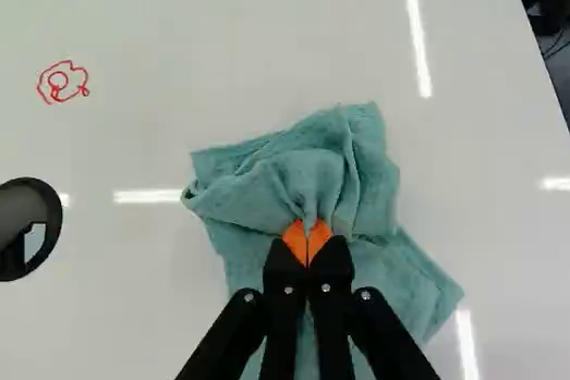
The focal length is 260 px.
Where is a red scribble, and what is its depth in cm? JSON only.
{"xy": [59, 82], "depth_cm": 25.3}
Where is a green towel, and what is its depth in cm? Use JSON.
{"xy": [295, 175], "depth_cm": 16.1}
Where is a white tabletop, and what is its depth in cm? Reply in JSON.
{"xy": [110, 347], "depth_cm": 19.6}
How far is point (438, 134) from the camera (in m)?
0.236
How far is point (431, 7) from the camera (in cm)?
27.1
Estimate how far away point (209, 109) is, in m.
0.244
